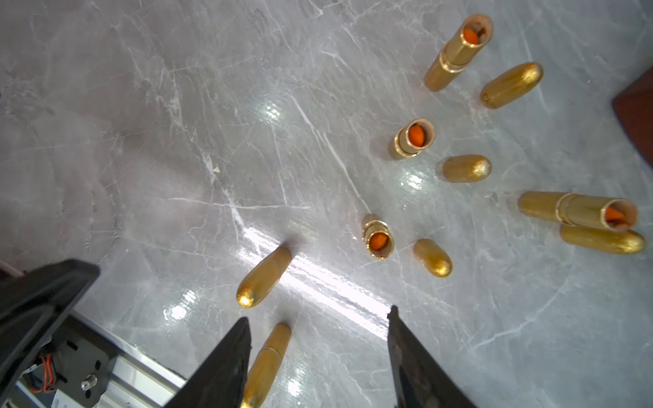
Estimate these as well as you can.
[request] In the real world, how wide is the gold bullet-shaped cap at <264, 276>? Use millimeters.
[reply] 18 millimeters
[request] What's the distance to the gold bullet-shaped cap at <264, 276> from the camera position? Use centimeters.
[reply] 15 centimeters
